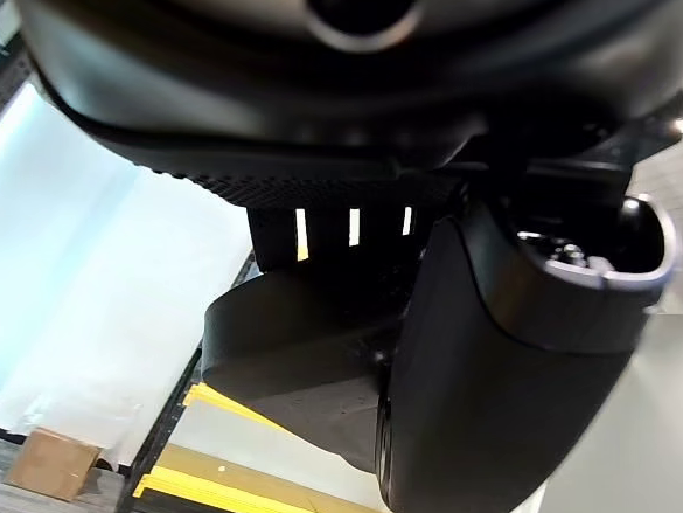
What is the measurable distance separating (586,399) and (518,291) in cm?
2.9

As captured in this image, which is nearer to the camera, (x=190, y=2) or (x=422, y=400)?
(x=190, y=2)

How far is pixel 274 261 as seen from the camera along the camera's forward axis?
4.84 inches

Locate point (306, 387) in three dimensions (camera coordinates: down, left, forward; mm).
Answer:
(40, 11, 104)

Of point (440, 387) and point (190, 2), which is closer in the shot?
point (190, 2)

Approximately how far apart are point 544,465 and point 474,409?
26 millimetres

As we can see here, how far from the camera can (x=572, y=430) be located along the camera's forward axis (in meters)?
0.068

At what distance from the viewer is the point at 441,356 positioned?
2.70 inches

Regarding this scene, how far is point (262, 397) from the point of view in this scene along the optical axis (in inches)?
4.39

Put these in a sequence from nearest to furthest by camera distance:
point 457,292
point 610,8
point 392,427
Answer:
point 610,8, point 457,292, point 392,427

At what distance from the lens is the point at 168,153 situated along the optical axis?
5.9 cm

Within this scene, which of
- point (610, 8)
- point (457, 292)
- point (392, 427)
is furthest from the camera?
point (392, 427)

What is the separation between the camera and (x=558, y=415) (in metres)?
0.065

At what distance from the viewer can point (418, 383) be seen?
7.7 cm

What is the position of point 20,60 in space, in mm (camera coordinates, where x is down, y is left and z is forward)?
(-299, 492, 571)

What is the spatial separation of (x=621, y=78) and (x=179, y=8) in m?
0.056

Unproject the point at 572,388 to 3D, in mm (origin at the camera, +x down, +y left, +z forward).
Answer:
(24, -42, 61)

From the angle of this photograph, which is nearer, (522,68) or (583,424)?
(522,68)

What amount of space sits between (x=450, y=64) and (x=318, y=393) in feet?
0.298

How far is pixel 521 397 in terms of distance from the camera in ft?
0.209

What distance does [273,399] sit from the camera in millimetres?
111

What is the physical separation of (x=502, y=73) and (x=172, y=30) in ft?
0.136

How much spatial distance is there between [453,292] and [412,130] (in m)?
0.029
